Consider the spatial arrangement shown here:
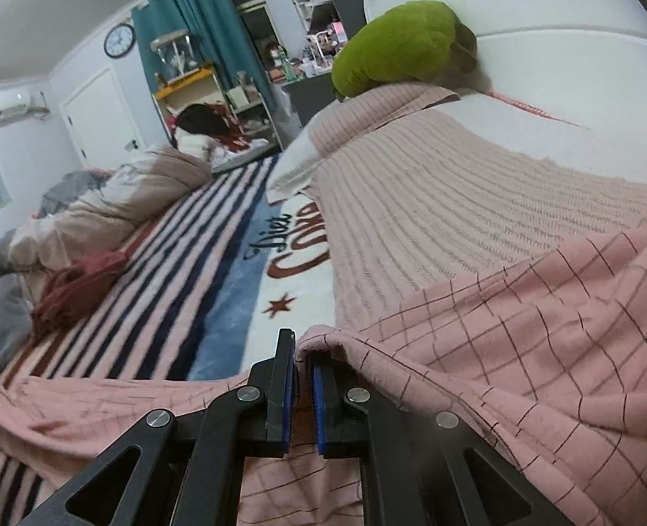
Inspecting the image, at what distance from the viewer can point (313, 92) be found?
109.9 cm

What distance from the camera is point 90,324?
0.426m

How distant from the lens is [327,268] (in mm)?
345

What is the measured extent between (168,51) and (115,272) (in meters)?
2.553

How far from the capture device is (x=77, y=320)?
17.61 inches

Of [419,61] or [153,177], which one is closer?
[419,61]

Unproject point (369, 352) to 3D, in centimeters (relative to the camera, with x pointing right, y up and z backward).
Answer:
(1.7, -3.2, -9.9)

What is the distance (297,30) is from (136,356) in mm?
2932

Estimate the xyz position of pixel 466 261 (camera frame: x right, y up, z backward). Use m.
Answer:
(0.096, 0.001, -0.177)

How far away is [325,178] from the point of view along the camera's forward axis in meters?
0.460

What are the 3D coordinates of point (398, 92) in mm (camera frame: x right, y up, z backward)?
(152, 328, -476)

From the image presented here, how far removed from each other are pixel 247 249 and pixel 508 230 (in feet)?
1.292

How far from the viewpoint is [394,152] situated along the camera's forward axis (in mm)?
365

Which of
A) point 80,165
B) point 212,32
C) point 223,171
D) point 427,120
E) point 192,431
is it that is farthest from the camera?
point 80,165

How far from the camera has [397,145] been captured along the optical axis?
1.228 feet

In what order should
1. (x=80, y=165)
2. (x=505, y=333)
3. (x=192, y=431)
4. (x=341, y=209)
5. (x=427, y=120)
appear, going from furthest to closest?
(x=80, y=165) > (x=427, y=120) > (x=341, y=209) > (x=505, y=333) > (x=192, y=431)

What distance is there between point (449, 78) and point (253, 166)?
79.8cm

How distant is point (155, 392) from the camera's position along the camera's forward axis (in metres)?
0.234

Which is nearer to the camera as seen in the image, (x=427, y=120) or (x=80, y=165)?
(x=427, y=120)

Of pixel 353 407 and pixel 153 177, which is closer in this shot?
pixel 353 407

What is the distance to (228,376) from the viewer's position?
9.98 inches

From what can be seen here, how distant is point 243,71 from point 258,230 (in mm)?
2409

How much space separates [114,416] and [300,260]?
297mm
